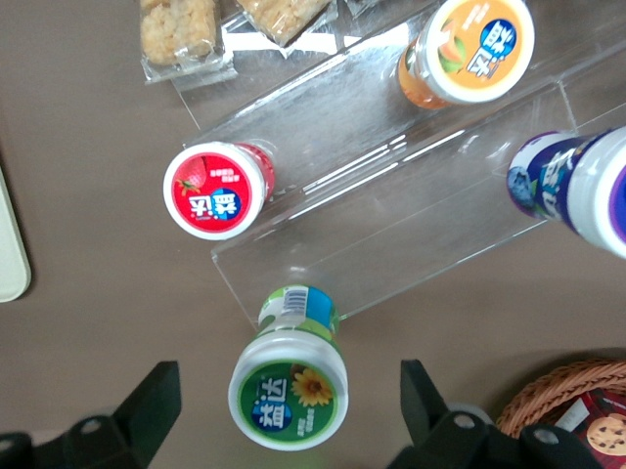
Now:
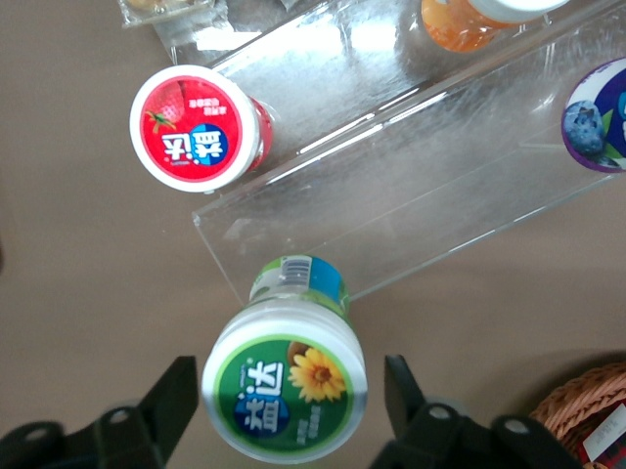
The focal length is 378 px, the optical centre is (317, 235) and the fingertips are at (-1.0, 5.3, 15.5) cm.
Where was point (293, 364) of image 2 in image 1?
[294, 379]
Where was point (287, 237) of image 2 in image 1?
[287, 269]
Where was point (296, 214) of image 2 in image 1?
[295, 251]
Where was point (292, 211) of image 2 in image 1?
[292, 249]
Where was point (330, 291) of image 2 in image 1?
[322, 318]
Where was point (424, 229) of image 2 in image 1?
[401, 261]
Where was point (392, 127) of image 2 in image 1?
[373, 183]
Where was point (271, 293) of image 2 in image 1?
[277, 323]
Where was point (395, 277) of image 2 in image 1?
[378, 300]
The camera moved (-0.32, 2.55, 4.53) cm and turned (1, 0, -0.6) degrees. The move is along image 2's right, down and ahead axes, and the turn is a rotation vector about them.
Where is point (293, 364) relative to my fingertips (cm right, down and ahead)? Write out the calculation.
In image 1: (294, 379)
Lens distortion: small
Without the rotation = (294, 379) rotated by (-1, 0, 0.6) degrees = (292, 386)
Disparity in y = 386 - 364 = 22 px
Pixels from centre = 386 - 235 = 151 px
Depth = (focal length * move down - pixels from centre * move ahead) / disparity = (378 * 2.55 - 151 * 4.53) / 22 = (963.9 - 684.03) / 22 = 279.87 / 22 = 12.7 cm
Right of the camera = (x - centre x) * depth / focal length = (293 - 317) * 12.7 / 378 = -0.8 cm
Down from the camera = (y - centre y) * depth / focal length = (364 - 235) * 12.7 / 378 = 4.3 cm
From the fingertips = (right, down, depth) - fingertips = (-0.8, 4.3, 12.7) - (-1.0, 5.3, 15.5) = (0.2, -1.0, -2.8) cm
Between the fingers? maybe
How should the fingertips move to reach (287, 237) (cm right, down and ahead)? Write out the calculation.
In image 1: (287, 269)
Lens distortion: small
Without the rotation = (287, 269) rotated by (-1, 0, 0.6) degrees = (287, 275)
Disparity in y = 275 - 237 = 38 px
Pixels from centre = 275 - 235 = 40 px
Depth = (focal length * move down - pixels from centre * move ahead) / disparity = (378 * 2.55 - 40 * 4.53) / 38 = (963.9 - 181.2) / 38 = 782.7 / 38 = 20.6 cm
Right of the camera = (x - centre x) * depth / focal length = (287 - 317) * 20.6 / 378 = -1.6 cm
Down from the camera = (y - centre y) * depth / focal length = (237 - 235) * 20.6 / 378 = 0.1 cm
From the fingertips = (right, down, depth) - fingertips = (-1.6, 0.1, 20.6) - (-1.0, 5.3, 15.5) = (-0.6, -5.2, 5.1) cm
Between the fingers? no
